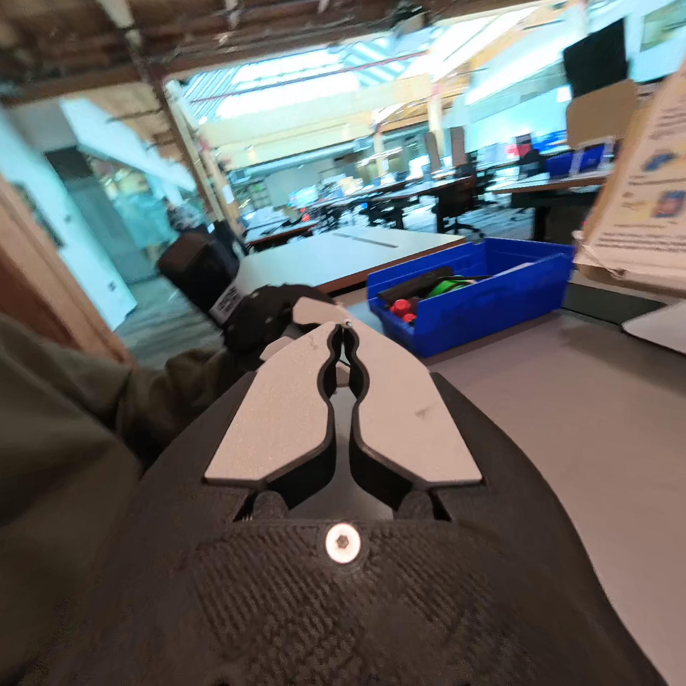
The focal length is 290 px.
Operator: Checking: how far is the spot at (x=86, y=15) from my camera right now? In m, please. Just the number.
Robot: 3.31
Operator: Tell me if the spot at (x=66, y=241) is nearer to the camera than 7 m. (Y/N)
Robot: Y
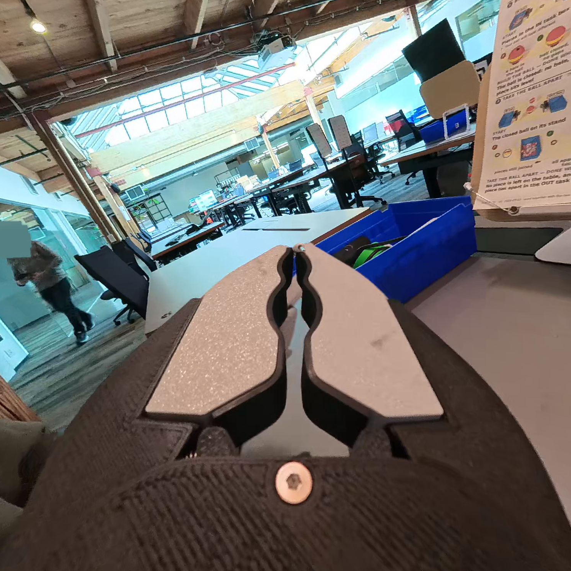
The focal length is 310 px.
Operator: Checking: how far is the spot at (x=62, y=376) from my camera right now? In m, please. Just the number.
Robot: 3.38
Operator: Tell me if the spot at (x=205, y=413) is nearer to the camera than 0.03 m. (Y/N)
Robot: N
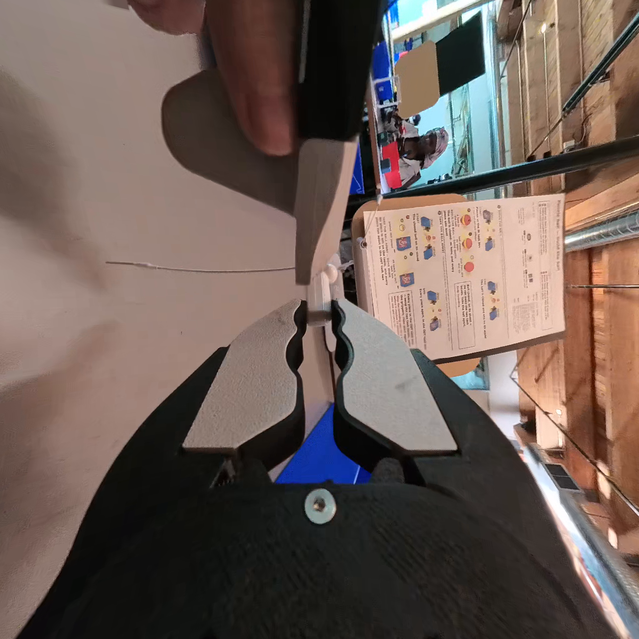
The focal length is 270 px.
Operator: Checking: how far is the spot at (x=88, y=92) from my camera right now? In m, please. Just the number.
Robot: 0.17
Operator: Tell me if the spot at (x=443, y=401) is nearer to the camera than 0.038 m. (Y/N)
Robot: N
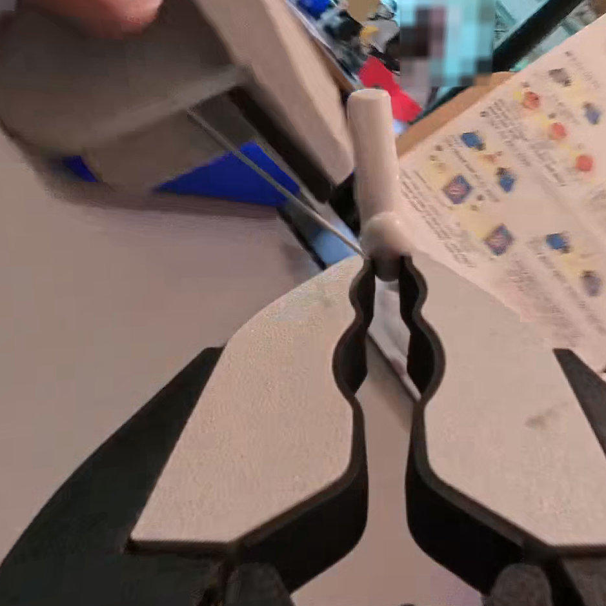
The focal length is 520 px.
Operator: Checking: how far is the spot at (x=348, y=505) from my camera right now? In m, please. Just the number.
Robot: 0.07
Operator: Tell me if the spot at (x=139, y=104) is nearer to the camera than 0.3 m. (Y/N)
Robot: Y
